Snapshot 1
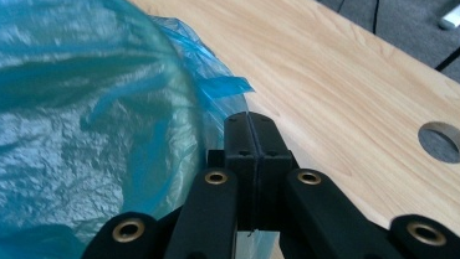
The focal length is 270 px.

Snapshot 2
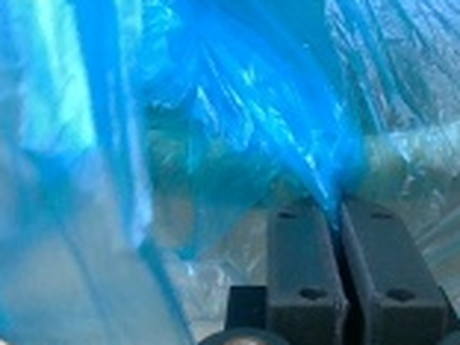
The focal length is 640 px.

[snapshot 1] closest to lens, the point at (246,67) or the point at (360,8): point at (246,67)
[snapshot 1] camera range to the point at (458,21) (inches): 46.6
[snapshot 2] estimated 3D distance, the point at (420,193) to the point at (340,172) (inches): 0.8
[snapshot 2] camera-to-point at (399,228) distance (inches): 3.8
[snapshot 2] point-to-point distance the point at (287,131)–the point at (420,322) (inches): 2.4
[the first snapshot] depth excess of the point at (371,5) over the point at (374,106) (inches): 38.8
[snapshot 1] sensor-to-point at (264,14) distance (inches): 15.8
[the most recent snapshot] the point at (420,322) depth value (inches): 2.8
